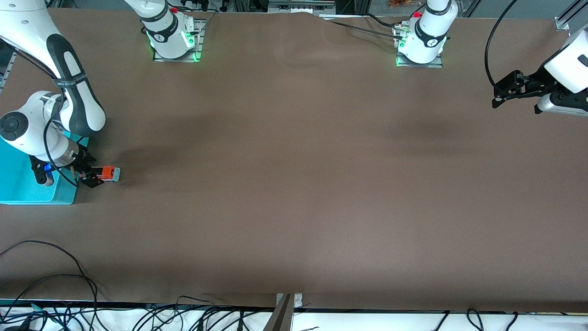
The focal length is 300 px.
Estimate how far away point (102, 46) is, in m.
1.28
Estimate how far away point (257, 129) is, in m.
1.15
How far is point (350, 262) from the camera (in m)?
1.00
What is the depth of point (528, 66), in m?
1.24
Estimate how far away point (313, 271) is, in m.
0.99
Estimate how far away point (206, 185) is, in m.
1.08
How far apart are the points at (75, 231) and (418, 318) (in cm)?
117.9
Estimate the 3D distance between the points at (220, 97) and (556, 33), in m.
1.48
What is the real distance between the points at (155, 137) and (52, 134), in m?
0.38
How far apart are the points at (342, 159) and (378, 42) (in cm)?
55.3
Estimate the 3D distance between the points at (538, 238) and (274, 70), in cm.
113.7
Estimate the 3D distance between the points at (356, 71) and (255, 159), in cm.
55.4
